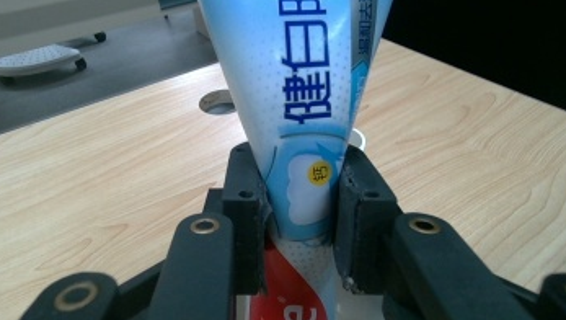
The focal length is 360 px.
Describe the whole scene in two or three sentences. A pair of black jaws grips a tube with Chinese lettering, mostly light blue and white with a red section at the bottom. Behind it is a light wood-grain tabletop with a round hole in it. A grey floor and part of a light-coloured wheeled base show at the upper left, and the upper right is dark.
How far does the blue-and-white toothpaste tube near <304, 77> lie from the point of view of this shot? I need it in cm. 8.1 centimetres
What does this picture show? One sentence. A black two-jaw gripper is holding a blue, white and red toothpaste tube above a light wood-grain table.
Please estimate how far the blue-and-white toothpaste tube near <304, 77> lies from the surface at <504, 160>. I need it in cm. 27.1 centimetres
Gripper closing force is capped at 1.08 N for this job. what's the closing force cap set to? 1.08 N
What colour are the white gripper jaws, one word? Black
